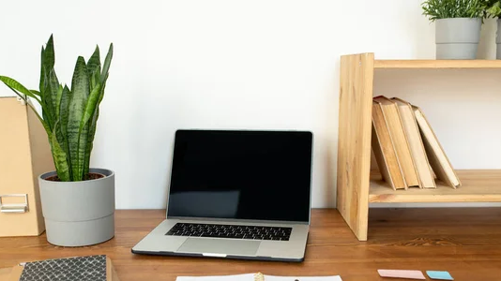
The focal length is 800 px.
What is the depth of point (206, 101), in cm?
188.9
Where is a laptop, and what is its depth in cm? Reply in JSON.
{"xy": [236, 196], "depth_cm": 179.1}
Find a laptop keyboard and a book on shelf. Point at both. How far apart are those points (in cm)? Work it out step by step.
Laptop keyboard: at (231, 231), depth ~ 170.1 cm
Book on shelf: at (416, 143), depth ~ 172.7 cm
Offset in the image plane ~ 43.9 cm
Depth offset = 172.7 - 170.1 = 2.6 cm
Distance = sqrt(offset in the image plane**2 + depth offset**2) = sqrt(43.9**2 + 2.6**2) = 44.0 cm
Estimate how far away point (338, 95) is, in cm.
189.4
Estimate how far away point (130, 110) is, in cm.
189.0
